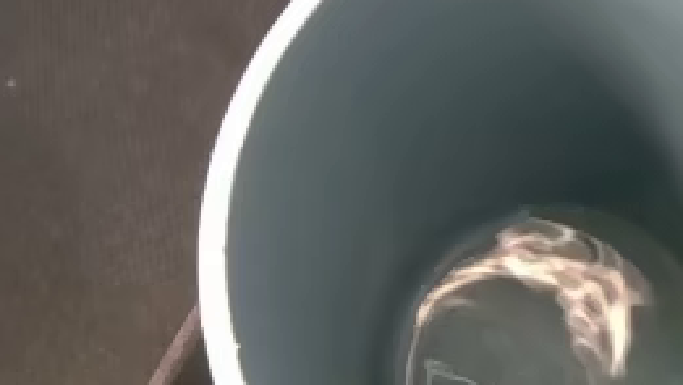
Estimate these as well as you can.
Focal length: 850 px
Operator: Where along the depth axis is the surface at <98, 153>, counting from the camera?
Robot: 21.1cm, roughly.
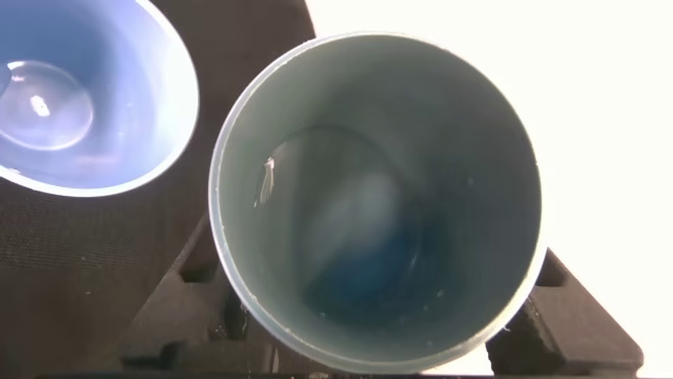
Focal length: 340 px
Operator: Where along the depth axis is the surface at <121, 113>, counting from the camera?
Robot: 18.2cm, roughly.
